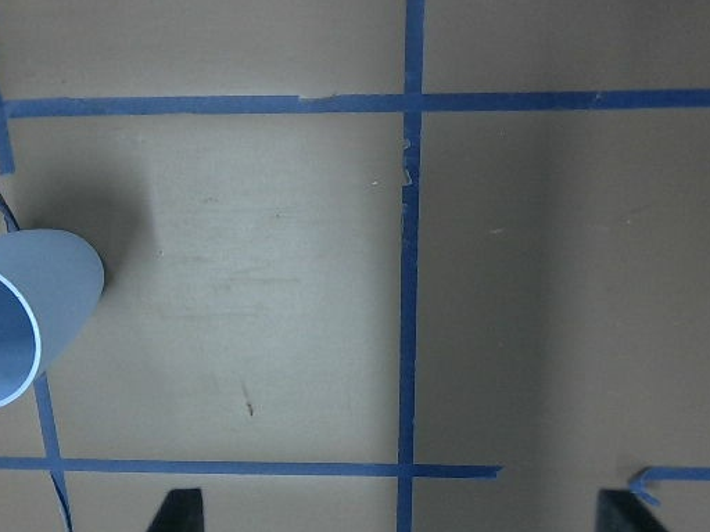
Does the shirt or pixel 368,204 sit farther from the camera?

No shirt visible

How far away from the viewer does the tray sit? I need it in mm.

Not visible

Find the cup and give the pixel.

50,291

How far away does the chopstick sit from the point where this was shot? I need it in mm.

Not in frame

